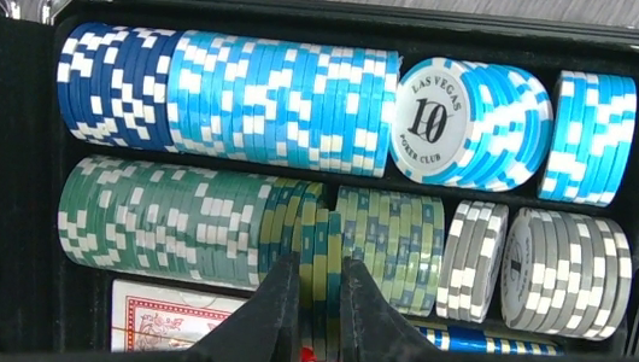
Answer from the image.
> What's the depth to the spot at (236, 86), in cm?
15.3 cm.
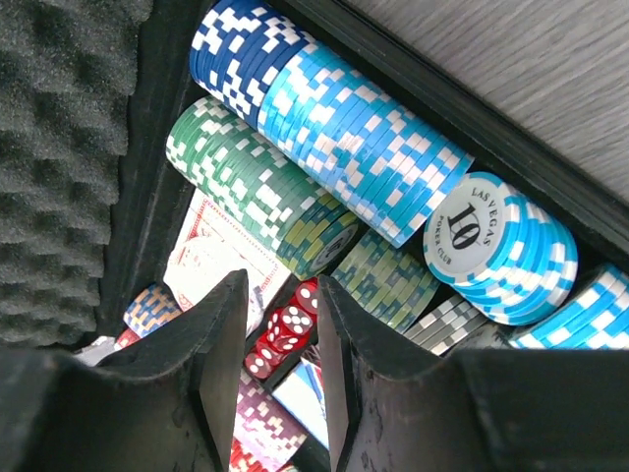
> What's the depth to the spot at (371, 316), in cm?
10.5 cm.
